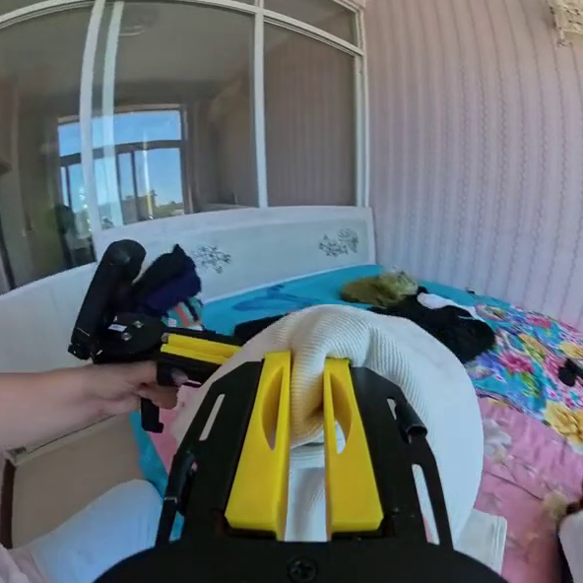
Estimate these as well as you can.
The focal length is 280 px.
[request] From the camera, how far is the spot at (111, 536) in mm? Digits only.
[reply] 339
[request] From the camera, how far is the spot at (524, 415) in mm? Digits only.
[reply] 621
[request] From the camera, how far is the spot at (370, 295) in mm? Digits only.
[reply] 1533
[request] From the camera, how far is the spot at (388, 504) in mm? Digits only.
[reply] 50
